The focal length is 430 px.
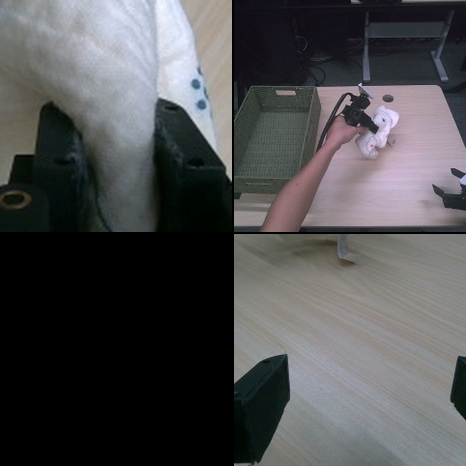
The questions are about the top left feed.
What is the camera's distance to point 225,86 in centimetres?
30.2

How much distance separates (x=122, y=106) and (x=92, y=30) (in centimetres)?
1.6

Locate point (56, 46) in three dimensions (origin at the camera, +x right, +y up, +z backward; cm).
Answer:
(-1.2, 1.3, -8.2)

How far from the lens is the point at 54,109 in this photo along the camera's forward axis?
0.094m

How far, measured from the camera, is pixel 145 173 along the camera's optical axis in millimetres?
88

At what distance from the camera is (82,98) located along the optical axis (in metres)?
0.084

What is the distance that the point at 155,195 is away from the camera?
0.294 feet

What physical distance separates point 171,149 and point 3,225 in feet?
0.115

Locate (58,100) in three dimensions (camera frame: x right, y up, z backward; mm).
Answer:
(-12, 3, -88)

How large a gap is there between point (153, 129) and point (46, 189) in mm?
27

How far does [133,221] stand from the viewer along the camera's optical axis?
88mm

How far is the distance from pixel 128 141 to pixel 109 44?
0.019 metres

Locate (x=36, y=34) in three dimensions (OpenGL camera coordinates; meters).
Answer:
(-0.015, 0.016, -0.082)

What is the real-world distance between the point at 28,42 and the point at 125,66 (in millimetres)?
20

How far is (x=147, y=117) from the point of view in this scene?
0.089 m

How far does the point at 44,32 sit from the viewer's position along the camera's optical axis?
81mm

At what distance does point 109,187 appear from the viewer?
3.43 inches
